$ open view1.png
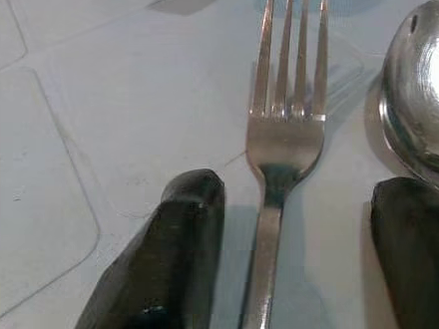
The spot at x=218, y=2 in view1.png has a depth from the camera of 20cm.
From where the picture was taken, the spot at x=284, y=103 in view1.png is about 13cm away.
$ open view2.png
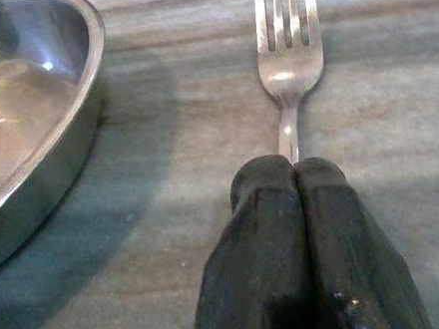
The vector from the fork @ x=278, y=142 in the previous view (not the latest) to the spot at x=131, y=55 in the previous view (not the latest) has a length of 8cm.
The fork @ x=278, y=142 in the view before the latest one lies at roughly 12cm from the camera.
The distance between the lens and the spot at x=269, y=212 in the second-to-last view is 11cm.
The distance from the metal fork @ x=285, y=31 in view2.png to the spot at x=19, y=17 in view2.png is 11cm.
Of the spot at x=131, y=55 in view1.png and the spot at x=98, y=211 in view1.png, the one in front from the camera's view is the spot at x=98, y=211 in view1.png.
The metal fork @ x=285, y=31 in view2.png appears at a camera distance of 15cm.
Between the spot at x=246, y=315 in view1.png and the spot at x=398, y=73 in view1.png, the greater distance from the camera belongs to the spot at x=398, y=73 in view1.png.
